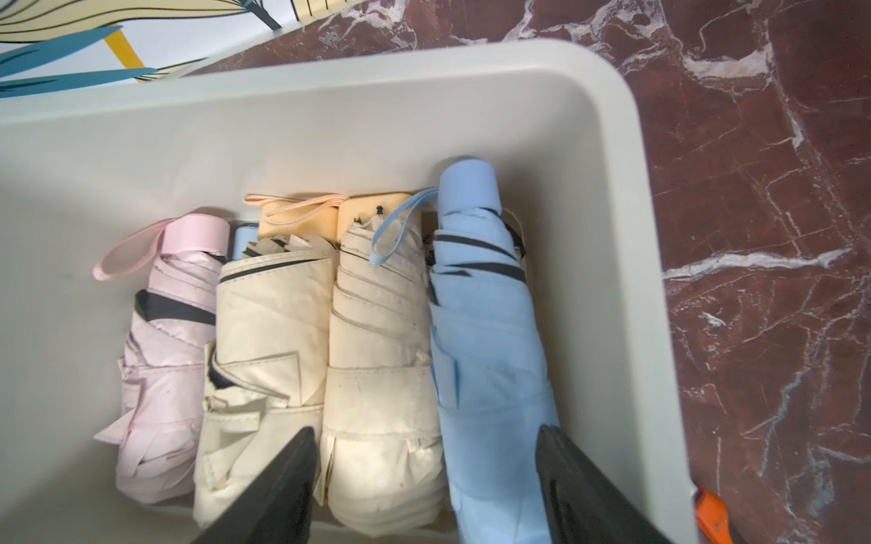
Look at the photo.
<question>Depth from the camera, the pink umbrella at <160, 376> as reference: is the boxed blue umbrella at <491, 340> farther or closer?</question>
<answer>Closer.</answer>
<question>When the pink umbrella at <160, 376> is moved to the storage box at <612, 235>, does it go right or left in the photo?</question>
<answer>Right.</answer>
<question>Imagine someone sliding the pink umbrella at <160, 376> over to the boxed blue umbrella at <491, 340>. Right or left, in the image?</question>
<answer>Right.</answer>
<question>To place the storage box at <612, 235> at the boxed blue umbrella at <491, 340>, would a person move it down or up in the picture?</question>
<answer>Down.</answer>
<question>Considering only the image's vertical axis, to reach the pink umbrella at <160, 376>, which way does the storage box at <612, 235> need to move?</question>
<answer>Down.</answer>
